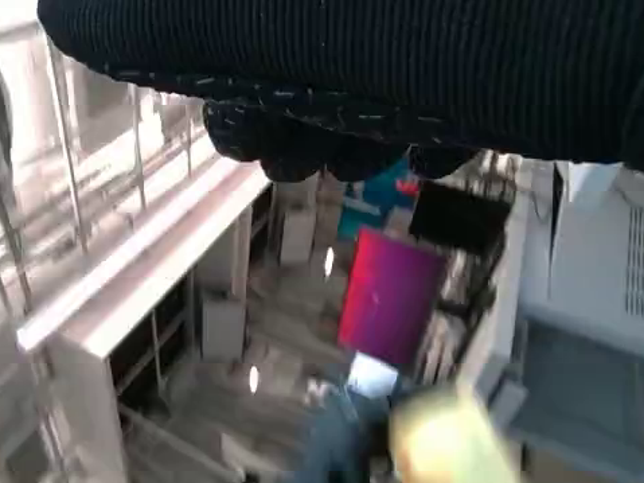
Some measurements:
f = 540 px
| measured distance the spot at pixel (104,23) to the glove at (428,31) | 4.4 cm |
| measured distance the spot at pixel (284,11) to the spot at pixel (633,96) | 3.8 cm |
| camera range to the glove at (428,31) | 5.8 cm |
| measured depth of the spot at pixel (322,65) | 6.3 cm |
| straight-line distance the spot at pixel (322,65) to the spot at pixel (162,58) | 2.3 cm |
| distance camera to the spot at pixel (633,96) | 5.3 cm |
